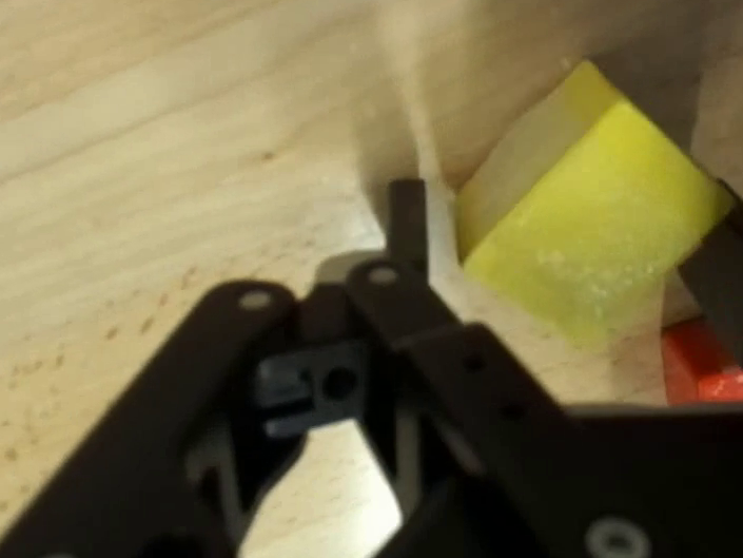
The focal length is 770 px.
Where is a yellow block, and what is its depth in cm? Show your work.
Pixel: (603, 213)
Edge pixels: (511, 302), (657, 123)
Apparent span = sqrt((657 - 511)^2 + (302 - 123)^2) = 231 px
Physical span ≈ 4.0 cm
Depth = focal length * physical span / apparent span = 770 * 4.0 / 231 = 13.3 cm
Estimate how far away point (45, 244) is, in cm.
15.3
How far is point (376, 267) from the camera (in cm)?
12.3
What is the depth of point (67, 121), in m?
0.14
